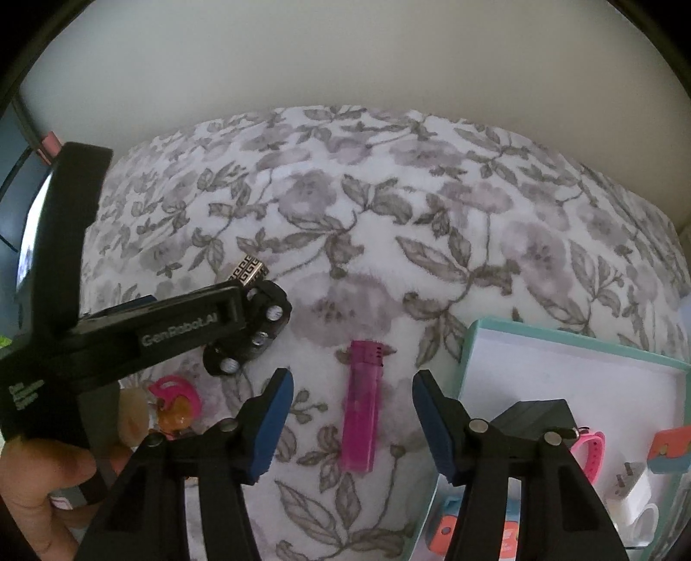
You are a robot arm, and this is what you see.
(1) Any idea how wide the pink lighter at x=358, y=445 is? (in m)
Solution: 0.020
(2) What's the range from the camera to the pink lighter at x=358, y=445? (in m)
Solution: 0.140
